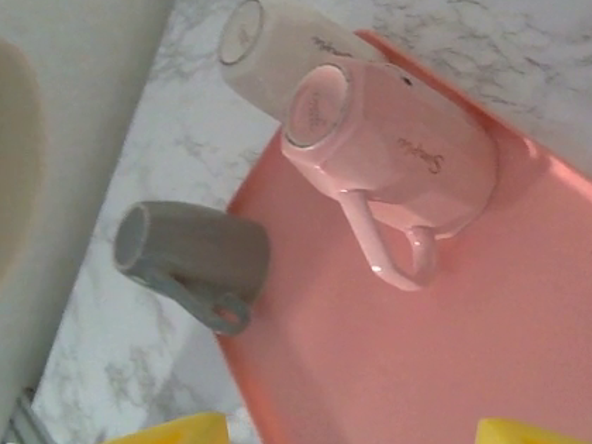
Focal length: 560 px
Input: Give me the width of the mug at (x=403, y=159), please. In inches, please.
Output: about 3.3 inches
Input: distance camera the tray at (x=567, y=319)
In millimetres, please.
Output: about 278 millimetres
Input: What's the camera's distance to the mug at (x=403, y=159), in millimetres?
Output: about 283 millimetres
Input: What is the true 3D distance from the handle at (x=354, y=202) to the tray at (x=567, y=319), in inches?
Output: about 4.8 inches
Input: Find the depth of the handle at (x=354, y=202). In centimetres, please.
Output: about 29.0 centimetres
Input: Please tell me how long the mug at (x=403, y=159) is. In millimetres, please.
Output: about 124 millimetres
